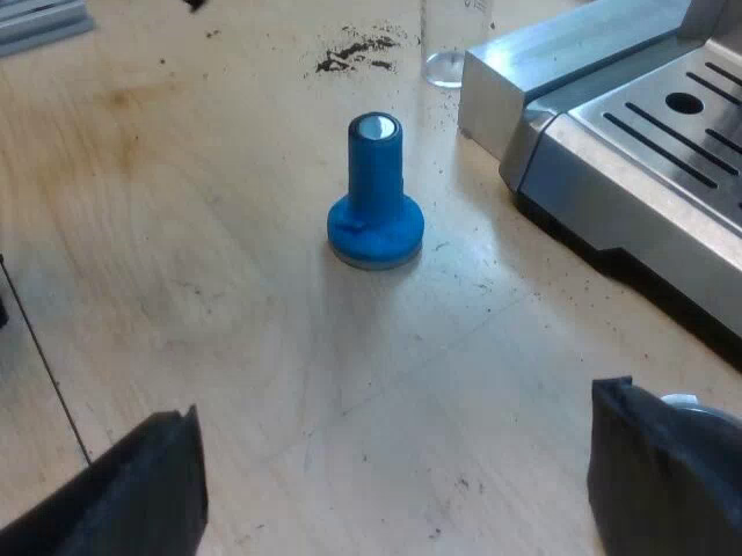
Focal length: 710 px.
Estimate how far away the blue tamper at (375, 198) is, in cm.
34.6
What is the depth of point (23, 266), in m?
0.36
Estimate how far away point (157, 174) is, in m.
0.41
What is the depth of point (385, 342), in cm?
33.0
